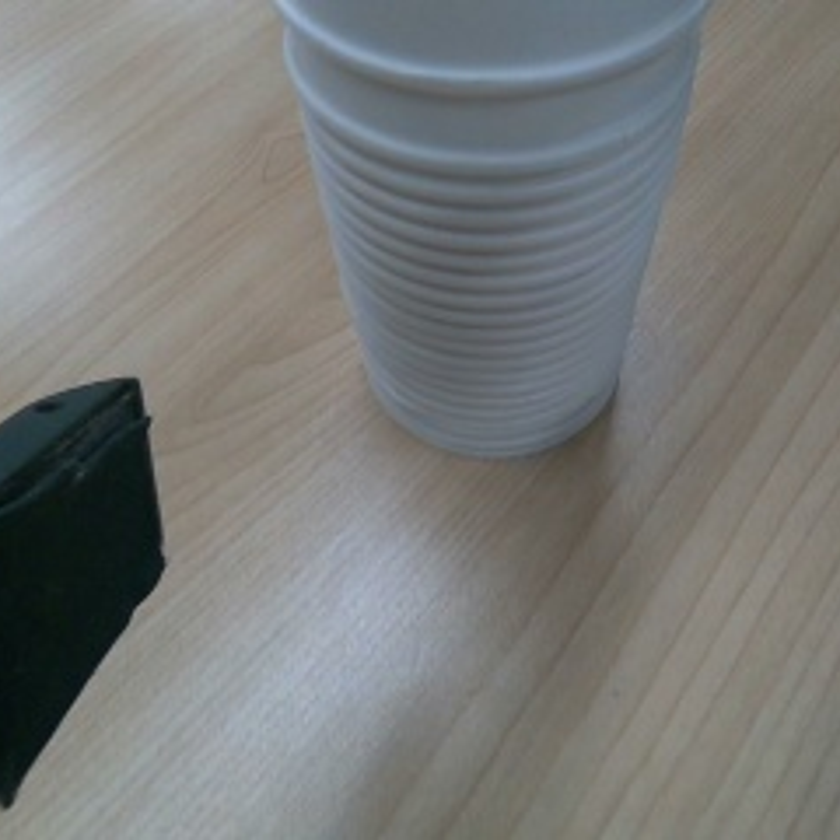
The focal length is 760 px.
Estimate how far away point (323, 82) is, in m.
0.117
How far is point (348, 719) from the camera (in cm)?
16.7
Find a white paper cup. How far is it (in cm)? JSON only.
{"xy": [495, 110], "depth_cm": 10.8}
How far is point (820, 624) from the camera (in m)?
0.175
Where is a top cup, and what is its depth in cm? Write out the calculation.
Pixel: (442, 43)
Edges: (323, 47), (663, 47)
Apparent size = 663 - 323 = 340 px
True size ~ 5.0 cm
Depth = focal length * true size / apparent size = 760 * 5.0 / 340 = 11.2 cm
